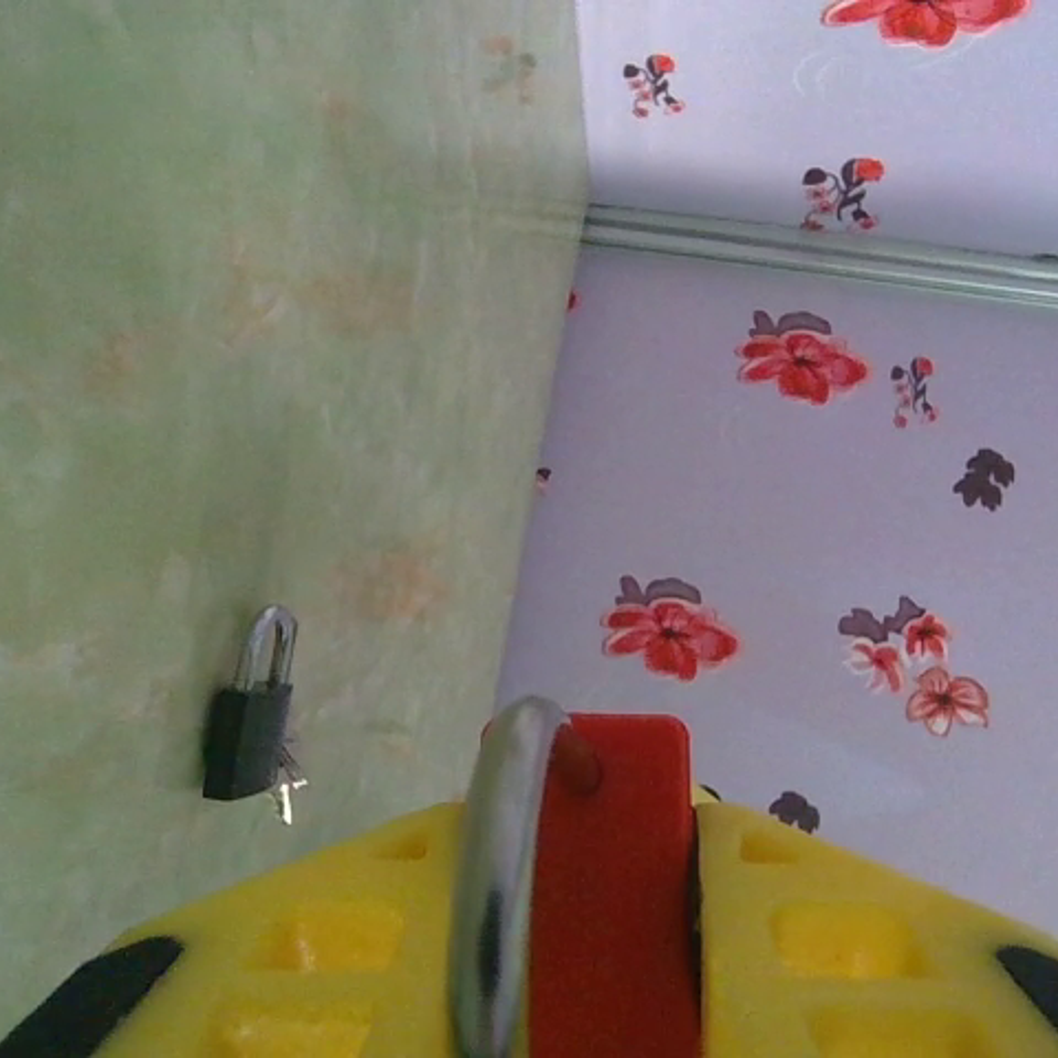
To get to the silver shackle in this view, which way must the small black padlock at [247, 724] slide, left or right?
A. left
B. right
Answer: B. right
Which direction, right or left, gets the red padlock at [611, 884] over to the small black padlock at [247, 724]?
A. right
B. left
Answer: B. left
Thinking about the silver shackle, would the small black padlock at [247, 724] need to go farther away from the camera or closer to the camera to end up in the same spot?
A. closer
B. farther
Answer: A. closer
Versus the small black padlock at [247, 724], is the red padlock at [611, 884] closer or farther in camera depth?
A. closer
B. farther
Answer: A. closer
